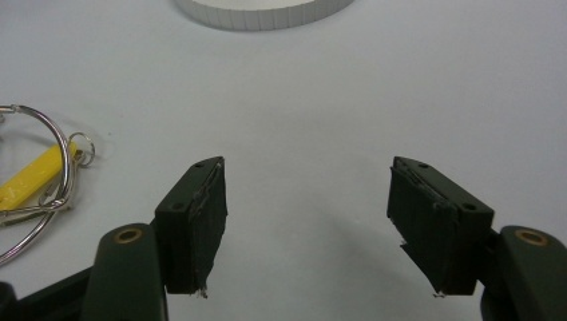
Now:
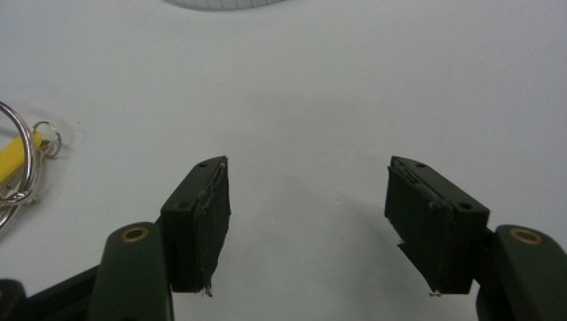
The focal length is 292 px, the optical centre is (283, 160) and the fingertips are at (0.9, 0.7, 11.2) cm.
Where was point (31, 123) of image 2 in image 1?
[67, 134]
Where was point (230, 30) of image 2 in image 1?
[252, 49]
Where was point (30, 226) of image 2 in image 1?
[65, 232]
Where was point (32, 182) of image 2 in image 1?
[68, 190]
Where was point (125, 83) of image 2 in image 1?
[152, 97]
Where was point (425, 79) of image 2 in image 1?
[433, 95]
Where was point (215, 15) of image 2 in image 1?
[239, 35]
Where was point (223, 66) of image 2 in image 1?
[245, 83]
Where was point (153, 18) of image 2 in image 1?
[179, 35]
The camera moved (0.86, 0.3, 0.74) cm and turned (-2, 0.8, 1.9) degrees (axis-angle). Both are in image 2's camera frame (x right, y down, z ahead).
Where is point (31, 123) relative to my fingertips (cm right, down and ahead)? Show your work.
In image 1: (67, 134)
Lens distortion: small
Corrected for the turn = (67, 134) rotated by (2, -0.8, -1.9) degrees = (59, 131)
Parallax in x = 59 - 31 = 28 px
Pixels from centre = 59 - 283 = -224 px
Depth = (focal length * move right - pixels from centre * move ahead) / parallax = (292 * 0.86 - (-224) * 0.74) / 28 = (251.12 - (-165.76)) / 28 = 416.88 / 28 = 14.9 cm
Right of the camera = (x - centre x) * depth / focal length = (31 - 283) * 14.9 / 292 = -12.9 cm
Down from the camera = (y - centre y) * depth / focal length = (123 - 160) * 14.9 / 292 = -1.9 cm
Offset = (right, down, depth) - fingertips = (-12.9, -1.9, 14.9) - (0.9, 0.7, 11.2) = (-13.8, -2.6, 3.7) cm
Between the fingers? no
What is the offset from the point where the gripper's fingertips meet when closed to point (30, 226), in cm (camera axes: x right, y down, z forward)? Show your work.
In image 1: (65, 232)
Lens distortion: small
Corrected for the turn = (65, 232) rotated by (2, -0.8, -1.9) degrees = (63, 229)
Parallax in x = 63 - 30 = 33 px
Pixels from centre = 63 - 283 = -220 px
Depth = (focal length * move right - pixels from centre * move ahead) / parallax = (292 * 0.86 - (-220) * 0.74) / 33 = (251.12 - (-162.8)) / 33 = 413.92 / 33 = 12.5 cm
Right of the camera ≈ -11.0 cm
Down from the camera ≈ 2.9 cm
Offset = (right, down, depth) - fingertips = (-11.0, 2.9, 12.5) - (0.9, 0.7, 11.2) = (-11.9, 2.2, 1.3) cm
Between the fingers? no
